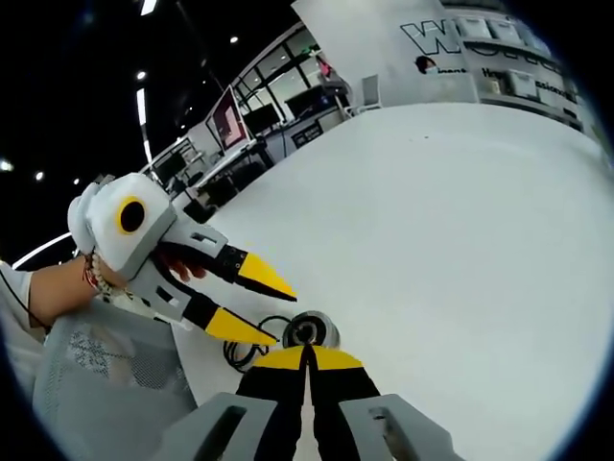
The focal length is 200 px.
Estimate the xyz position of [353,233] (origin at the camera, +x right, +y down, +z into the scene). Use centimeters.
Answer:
(5.1, -1.4, 22.9)

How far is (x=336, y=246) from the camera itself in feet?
0.74

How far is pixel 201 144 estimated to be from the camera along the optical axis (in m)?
4.32

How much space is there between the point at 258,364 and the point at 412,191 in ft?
0.84

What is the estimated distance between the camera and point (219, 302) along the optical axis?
0.799 feet

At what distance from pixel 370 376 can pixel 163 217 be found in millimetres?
193

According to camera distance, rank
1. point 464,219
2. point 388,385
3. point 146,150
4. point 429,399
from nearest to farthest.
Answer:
point 429,399 → point 388,385 → point 464,219 → point 146,150

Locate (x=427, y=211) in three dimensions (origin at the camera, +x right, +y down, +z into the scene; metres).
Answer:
(0.134, -0.039, 0.200)

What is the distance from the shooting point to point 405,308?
0.454ft

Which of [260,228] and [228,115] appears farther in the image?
[228,115]

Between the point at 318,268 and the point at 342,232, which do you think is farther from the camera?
the point at 342,232

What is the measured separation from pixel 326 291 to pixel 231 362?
116mm

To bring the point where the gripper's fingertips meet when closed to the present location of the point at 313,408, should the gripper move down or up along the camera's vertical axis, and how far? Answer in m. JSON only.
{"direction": "down", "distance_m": 0.053}

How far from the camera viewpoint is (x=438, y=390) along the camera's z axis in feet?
0.27

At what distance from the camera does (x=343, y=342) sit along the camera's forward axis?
0.465 ft

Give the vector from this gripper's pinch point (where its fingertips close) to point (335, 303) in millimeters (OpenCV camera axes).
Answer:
(19, -12, 47)

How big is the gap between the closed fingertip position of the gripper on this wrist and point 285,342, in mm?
28

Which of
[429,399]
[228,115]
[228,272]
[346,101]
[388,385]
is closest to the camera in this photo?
[429,399]

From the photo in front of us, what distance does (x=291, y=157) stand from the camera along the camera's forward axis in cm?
65.3

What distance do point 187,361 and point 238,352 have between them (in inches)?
3.40

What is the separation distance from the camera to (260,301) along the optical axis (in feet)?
0.70

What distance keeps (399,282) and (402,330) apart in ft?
0.14

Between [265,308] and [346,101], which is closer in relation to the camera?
[265,308]

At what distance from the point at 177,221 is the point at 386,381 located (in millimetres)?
207

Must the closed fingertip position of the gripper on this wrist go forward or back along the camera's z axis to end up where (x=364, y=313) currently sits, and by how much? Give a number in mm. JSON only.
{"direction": "forward", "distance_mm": 27}

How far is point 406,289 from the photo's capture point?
15.0cm

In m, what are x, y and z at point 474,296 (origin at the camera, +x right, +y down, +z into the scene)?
(0.126, 0.038, 0.114)
